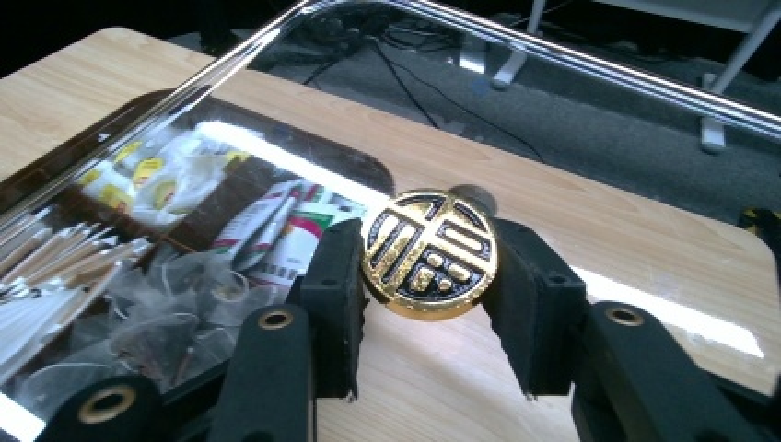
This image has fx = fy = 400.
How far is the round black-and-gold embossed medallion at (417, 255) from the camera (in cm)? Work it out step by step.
Actual span ≈ 3.0 cm
Opposite edges: (363, 255), (496, 255)
Apparent span = 496 − 363 = 133 px
Distance from the camera = focal length × actual span ÷ apparent span = 400 × 3.0 ÷ 133 = 9.0 cm
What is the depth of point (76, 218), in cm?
30.7
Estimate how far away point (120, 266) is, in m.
0.254
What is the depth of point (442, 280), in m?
0.088
